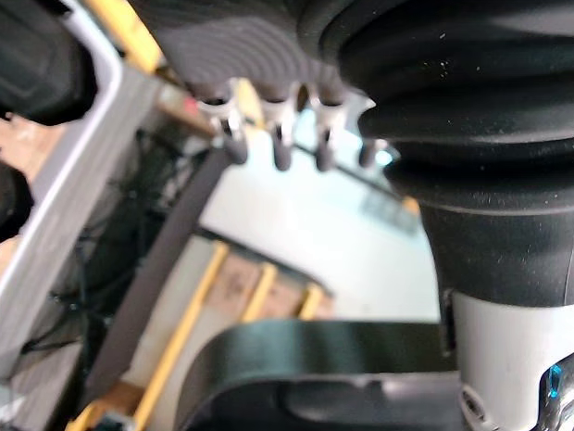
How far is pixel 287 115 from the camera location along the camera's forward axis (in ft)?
0.549

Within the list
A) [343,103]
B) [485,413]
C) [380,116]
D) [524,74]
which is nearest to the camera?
[524,74]

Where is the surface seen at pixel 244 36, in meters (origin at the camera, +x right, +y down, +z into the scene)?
(-0.011, -0.047, 0.076)

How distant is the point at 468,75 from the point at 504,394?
0.118 m

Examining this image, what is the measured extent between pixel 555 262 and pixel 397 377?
0.532ft

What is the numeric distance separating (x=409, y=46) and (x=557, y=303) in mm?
71

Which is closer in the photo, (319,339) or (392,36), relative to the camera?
(392,36)

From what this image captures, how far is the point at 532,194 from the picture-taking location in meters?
0.054

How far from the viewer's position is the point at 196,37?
7.8 centimetres

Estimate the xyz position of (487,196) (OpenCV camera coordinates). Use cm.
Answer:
(4.3, -0.4, 6.0)

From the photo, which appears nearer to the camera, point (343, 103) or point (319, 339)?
point (343, 103)

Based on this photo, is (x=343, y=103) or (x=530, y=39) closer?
(x=530, y=39)

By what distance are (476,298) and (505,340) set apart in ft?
0.047

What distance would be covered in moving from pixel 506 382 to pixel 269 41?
14.3 centimetres

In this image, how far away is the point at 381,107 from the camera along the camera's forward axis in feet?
0.229

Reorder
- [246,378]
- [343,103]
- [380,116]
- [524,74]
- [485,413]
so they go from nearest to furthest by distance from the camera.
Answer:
[524,74] → [380,116] → [485,413] → [343,103] → [246,378]

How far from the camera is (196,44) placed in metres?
0.081

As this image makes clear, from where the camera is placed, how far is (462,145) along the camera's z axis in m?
0.063

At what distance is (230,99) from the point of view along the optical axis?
143mm

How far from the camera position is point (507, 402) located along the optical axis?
10.4 cm

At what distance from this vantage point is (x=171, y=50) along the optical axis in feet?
0.277

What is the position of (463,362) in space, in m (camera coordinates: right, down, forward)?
(0.069, 0.058, 0.108)

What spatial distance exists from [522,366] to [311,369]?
13.2 centimetres
